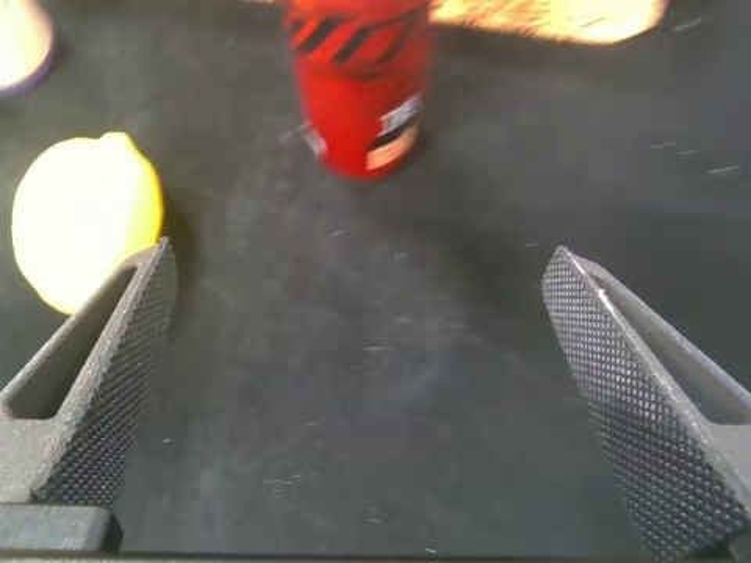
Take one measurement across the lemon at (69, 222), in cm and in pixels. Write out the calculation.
Real size ≈ 7.7 cm
Opposite edges: (19, 266), (144, 158)
Apparent size = √((144 - 19)² + (266 - 158)²) = 165 px
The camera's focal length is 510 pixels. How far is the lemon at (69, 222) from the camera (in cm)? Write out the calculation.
Distance from the camera = focal length · real size / apparent size = 510 · 7.7 / 165 = 23.8 cm
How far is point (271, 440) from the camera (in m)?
0.25
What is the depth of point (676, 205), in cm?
26.1
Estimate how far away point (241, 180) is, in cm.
28.0
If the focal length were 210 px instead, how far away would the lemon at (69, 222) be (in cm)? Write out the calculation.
Distance from the camera = focal length · real size / apparent size = 210 · 7.7 / 165 = 9.8 cm
